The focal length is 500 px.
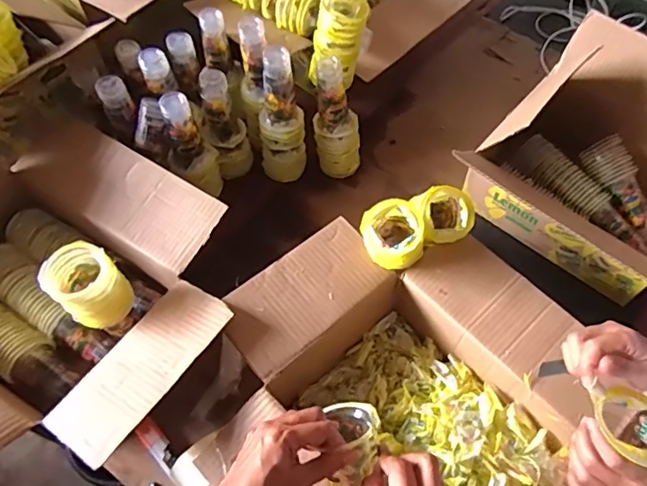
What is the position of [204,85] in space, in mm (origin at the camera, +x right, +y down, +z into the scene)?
(-180, -240, 814)

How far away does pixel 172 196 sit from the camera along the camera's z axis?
74.9cm

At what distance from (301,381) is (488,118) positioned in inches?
25.57

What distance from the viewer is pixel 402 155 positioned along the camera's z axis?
97.9 centimetres

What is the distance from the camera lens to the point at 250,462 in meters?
0.410

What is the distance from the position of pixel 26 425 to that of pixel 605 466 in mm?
608

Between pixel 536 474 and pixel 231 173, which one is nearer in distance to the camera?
pixel 536 474

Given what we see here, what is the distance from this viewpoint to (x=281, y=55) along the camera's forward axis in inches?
30.52

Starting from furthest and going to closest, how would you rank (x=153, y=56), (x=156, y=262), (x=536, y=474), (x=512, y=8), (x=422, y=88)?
(x=512, y=8) > (x=422, y=88) > (x=153, y=56) > (x=156, y=262) > (x=536, y=474)

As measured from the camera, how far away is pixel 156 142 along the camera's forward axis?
81.2cm

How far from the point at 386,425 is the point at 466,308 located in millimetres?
193

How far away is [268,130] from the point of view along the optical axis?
86.0cm

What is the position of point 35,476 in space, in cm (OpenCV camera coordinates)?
(-74.9, 61.3, 133.8)

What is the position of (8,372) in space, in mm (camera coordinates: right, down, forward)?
(-419, 175, 699)

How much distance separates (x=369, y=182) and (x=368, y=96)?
21.2cm

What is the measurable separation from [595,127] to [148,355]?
80.5 centimetres

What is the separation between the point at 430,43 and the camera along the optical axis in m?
1.150

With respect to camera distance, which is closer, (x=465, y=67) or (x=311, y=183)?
(x=311, y=183)

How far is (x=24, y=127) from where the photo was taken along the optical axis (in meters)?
0.884

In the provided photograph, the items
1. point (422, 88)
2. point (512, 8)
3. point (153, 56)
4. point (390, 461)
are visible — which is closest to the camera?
point (390, 461)

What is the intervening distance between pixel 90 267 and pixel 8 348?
0.180 metres

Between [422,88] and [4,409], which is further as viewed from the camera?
[422,88]

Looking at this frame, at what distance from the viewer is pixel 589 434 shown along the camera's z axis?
41.1cm
